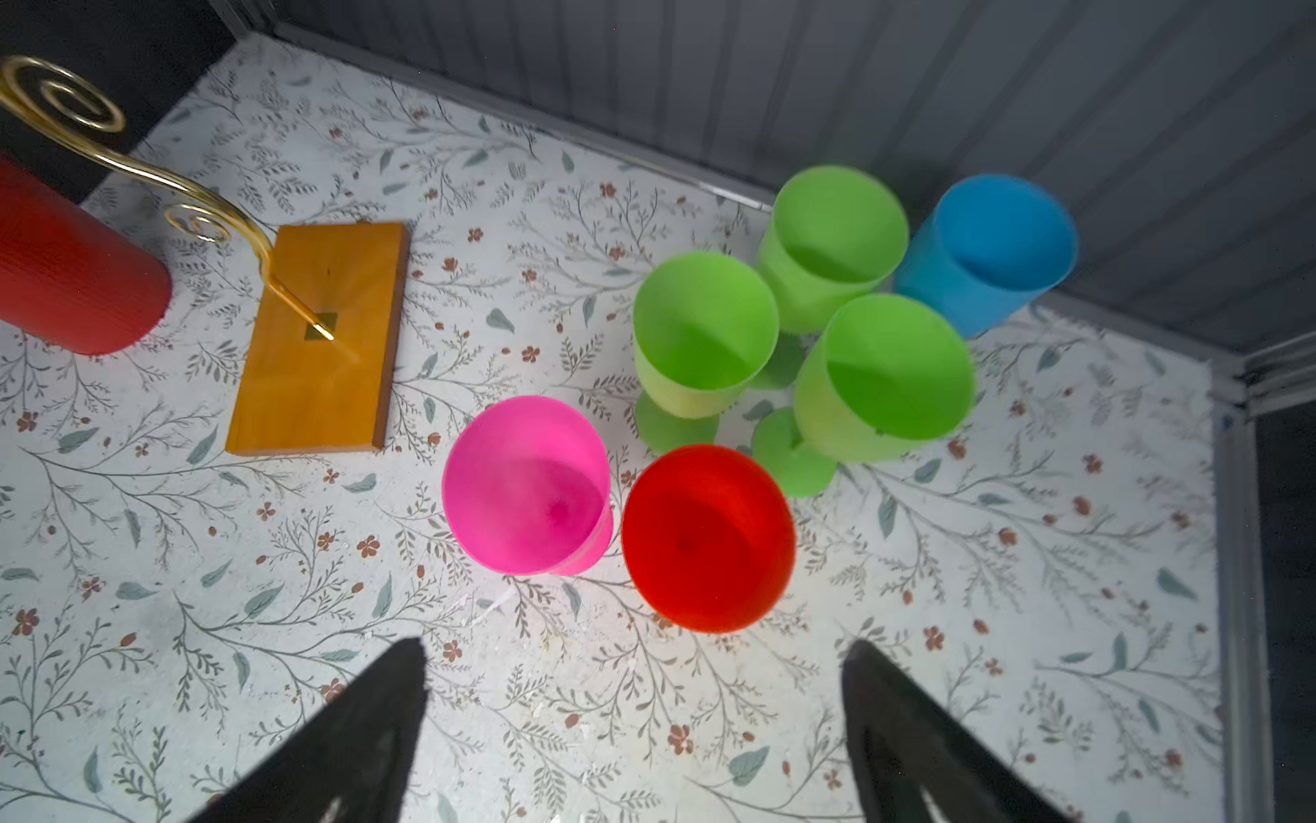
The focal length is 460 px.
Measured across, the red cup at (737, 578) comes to 3 inches.
